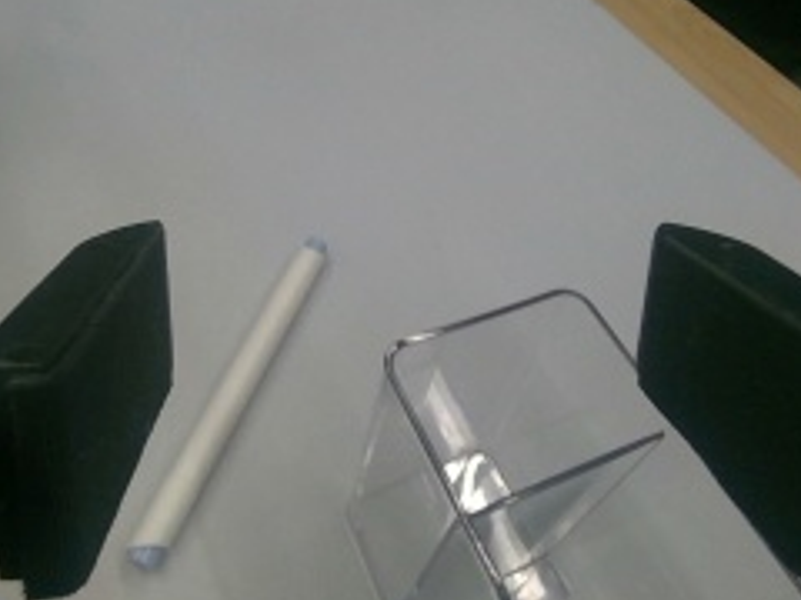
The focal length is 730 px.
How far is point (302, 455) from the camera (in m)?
0.267
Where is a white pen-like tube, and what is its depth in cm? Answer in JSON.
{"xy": [191, 468], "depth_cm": 25.0}
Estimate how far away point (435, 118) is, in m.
0.403
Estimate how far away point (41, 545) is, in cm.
6.9
